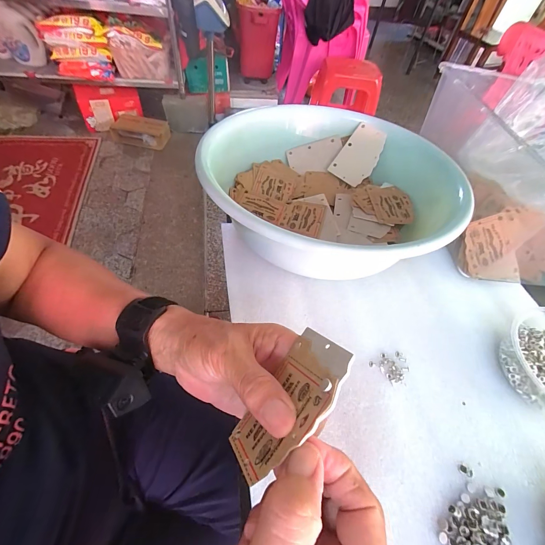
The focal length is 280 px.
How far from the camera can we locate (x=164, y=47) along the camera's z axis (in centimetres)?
159.2

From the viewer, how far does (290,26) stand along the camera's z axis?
1.792 metres

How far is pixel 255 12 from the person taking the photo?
166.5 cm

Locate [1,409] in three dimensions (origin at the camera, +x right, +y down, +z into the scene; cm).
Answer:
(-18.8, 9.5, 19.7)

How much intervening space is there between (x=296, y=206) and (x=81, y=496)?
1.239 feet

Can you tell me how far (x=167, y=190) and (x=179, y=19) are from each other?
0.898 meters

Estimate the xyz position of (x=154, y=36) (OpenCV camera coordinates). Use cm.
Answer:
(-64.9, -129.6, 155.8)

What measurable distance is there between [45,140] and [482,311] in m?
2.284

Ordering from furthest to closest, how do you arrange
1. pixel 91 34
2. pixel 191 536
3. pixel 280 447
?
1. pixel 91 34
2. pixel 191 536
3. pixel 280 447

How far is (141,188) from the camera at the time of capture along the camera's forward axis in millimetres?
1515

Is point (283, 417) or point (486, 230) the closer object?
point (283, 417)

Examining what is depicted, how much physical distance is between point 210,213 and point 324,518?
4.748 feet

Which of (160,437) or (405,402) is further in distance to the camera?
(160,437)

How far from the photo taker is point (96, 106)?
170.7 cm

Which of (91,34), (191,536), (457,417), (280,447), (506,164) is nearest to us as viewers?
(280,447)

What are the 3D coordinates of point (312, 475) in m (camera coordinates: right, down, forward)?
(0.018, 0.093, 0.130)

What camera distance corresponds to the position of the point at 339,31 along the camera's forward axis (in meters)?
1.609

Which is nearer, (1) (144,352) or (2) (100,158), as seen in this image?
(1) (144,352)

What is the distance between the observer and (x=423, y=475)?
23.3cm

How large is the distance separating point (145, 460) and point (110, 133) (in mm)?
2007

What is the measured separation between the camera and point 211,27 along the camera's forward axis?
1451 mm

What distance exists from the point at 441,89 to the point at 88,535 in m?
0.679

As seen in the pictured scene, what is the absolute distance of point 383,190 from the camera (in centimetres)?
39.6
